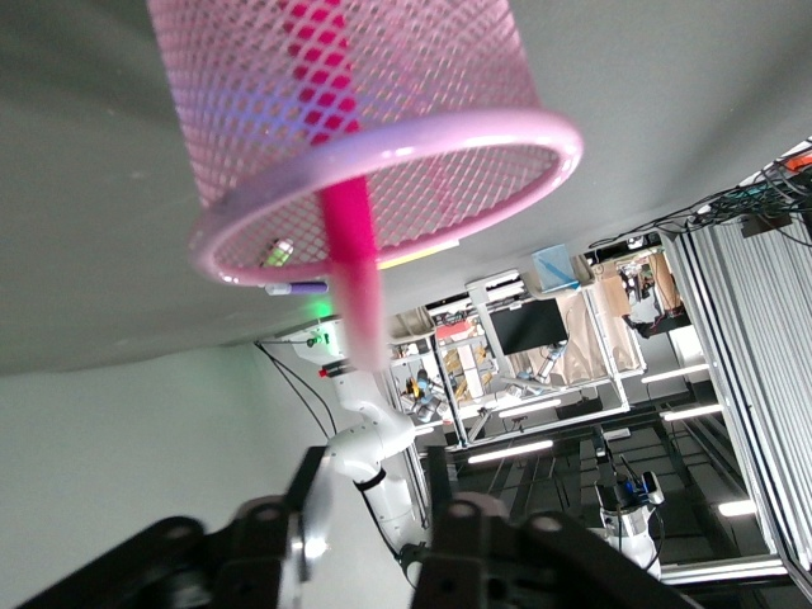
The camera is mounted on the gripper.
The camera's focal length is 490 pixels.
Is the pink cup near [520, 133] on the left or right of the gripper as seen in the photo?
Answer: I'm going with right.
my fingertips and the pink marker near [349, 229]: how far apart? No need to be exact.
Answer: Approximately 9 cm.
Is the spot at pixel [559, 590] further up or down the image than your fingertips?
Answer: The spot at pixel [559, 590] is further down in the image.
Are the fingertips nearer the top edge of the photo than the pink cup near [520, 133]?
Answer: No.
